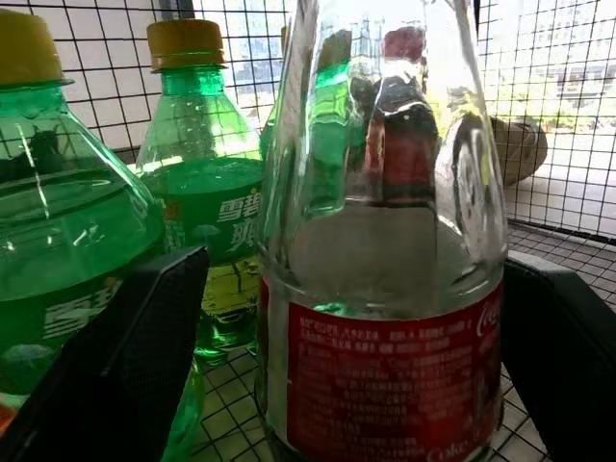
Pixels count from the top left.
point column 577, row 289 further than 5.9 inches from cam no
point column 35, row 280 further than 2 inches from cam yes
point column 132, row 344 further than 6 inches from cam no
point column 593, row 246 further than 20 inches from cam no
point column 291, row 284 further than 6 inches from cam no
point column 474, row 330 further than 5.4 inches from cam no
